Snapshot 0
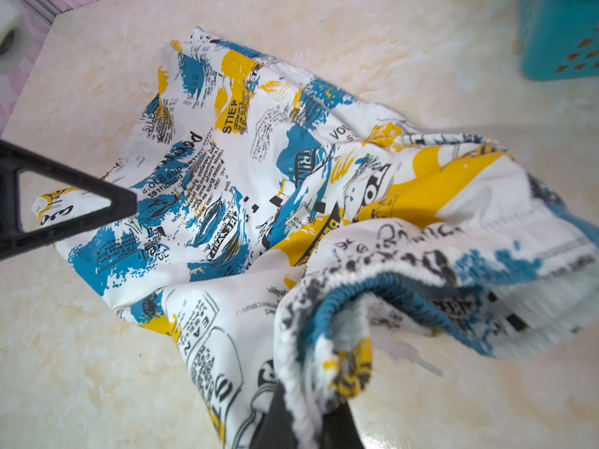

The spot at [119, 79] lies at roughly 42.7 centimeters from the camera.
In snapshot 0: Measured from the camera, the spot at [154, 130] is 31.6 centimeters away.
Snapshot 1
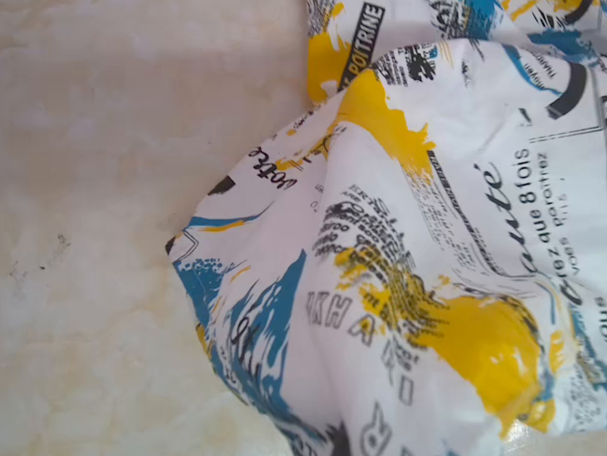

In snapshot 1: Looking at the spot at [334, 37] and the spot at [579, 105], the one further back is the spot at [334, 37].
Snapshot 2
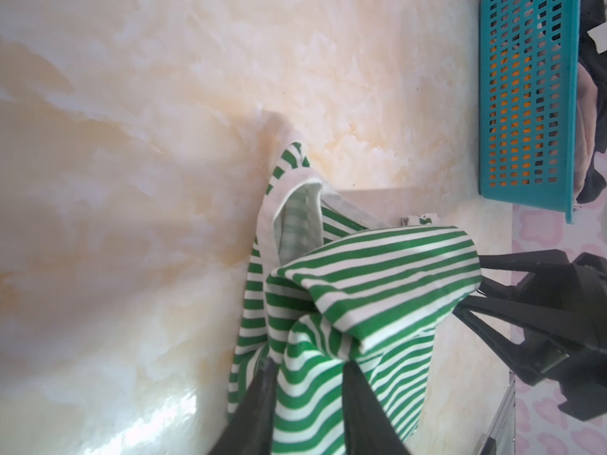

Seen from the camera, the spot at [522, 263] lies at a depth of 18.6 centimeters.
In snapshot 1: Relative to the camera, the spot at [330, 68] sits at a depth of 30.9 centimeters.
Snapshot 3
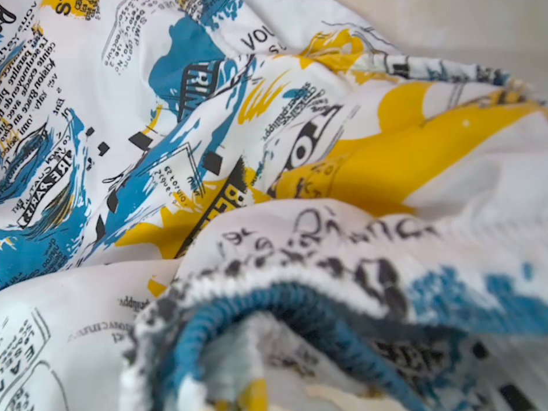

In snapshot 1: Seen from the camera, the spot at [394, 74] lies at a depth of 20.2 centimeters.
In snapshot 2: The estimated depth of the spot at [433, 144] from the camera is 28.2 centimeters.
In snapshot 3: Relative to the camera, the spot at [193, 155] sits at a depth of 18.3 centimeters.
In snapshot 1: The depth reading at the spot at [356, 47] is 30.2 centimeters.
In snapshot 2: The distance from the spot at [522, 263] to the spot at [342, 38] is 20.4 centimeters.
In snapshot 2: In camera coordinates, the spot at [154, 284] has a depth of 11.3 centimeters.
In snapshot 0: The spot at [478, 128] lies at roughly 21.1 centimeters from the camera.
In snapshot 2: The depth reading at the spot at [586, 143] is 27.9 centimeters.
